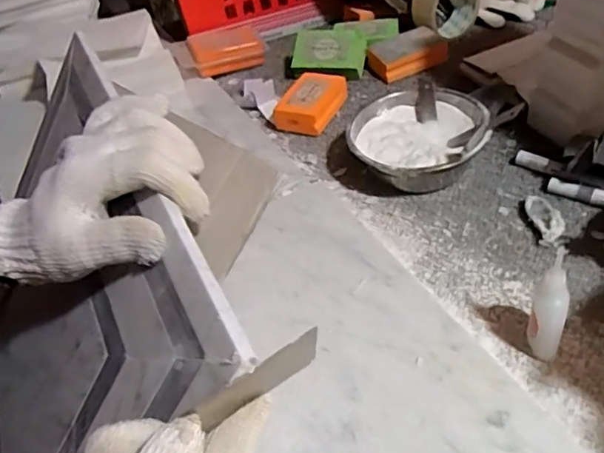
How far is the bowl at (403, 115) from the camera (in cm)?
58.4
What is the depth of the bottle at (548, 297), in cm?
39.4
